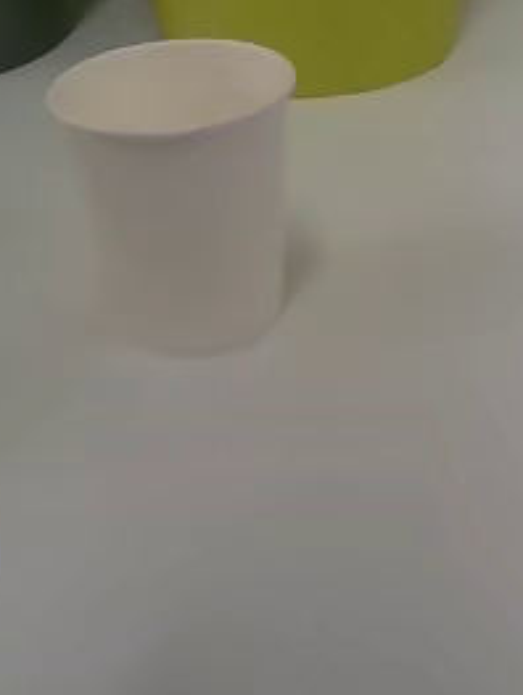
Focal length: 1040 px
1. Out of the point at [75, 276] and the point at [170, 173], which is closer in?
The point at [170, 173]
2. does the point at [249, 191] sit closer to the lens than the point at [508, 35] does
Yes
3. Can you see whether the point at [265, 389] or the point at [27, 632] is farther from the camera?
The point at [265, 389]
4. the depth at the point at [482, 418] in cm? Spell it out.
Thirty centimetres
